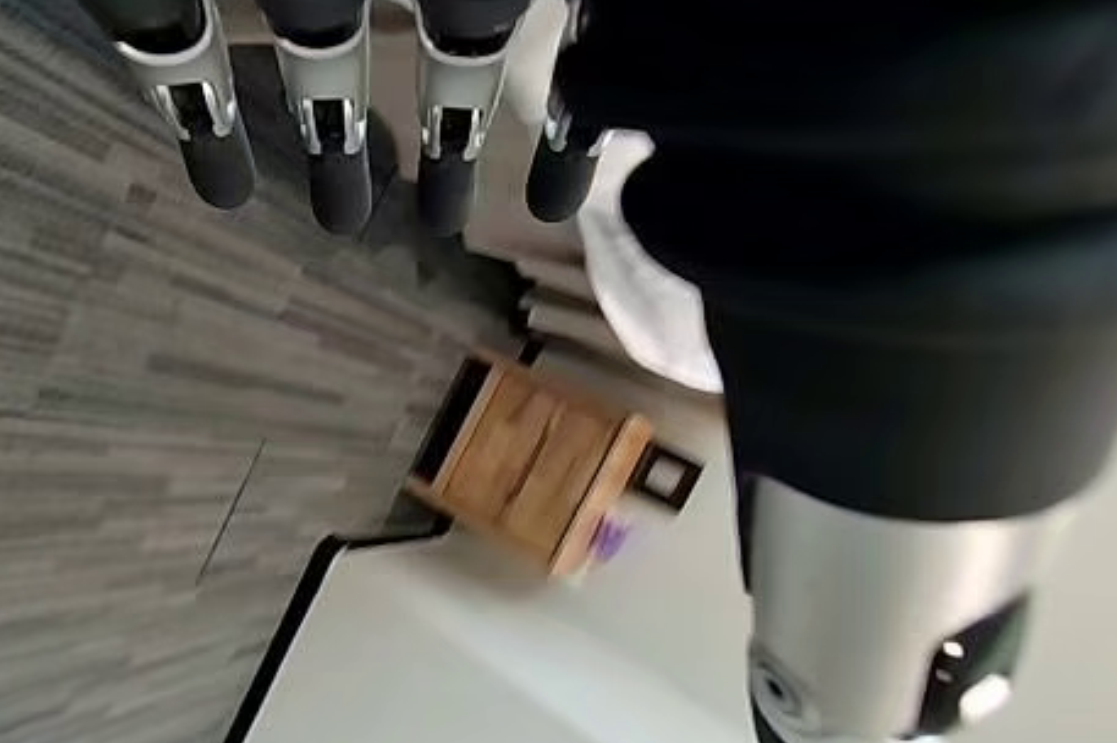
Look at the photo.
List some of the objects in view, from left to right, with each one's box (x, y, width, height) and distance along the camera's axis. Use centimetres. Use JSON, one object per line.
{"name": "wooden nightstand", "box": [406, 350, 247, 224], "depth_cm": 171.0}
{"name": "black picture frame", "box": [628, 442, 76, 69], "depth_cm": 188.1}

